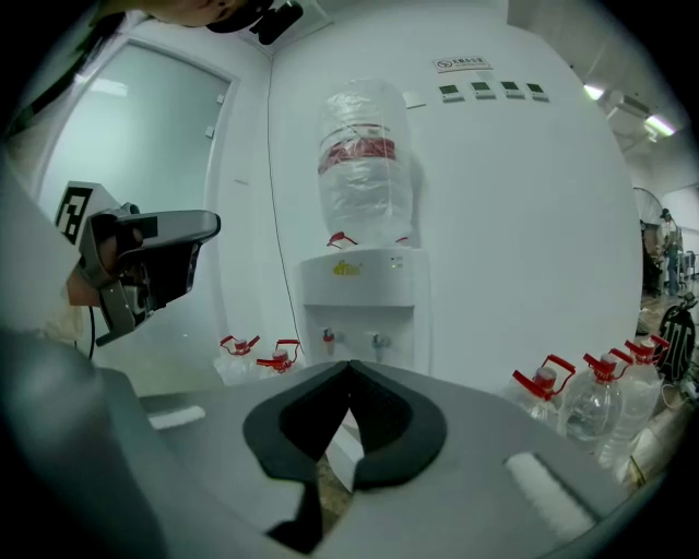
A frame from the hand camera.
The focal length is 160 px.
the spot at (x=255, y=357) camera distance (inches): 28.3
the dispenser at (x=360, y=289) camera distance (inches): 12.2
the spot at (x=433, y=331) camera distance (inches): 20.1
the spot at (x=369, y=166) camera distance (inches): 13.0
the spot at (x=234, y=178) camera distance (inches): 31.9
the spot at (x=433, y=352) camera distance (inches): 20.1
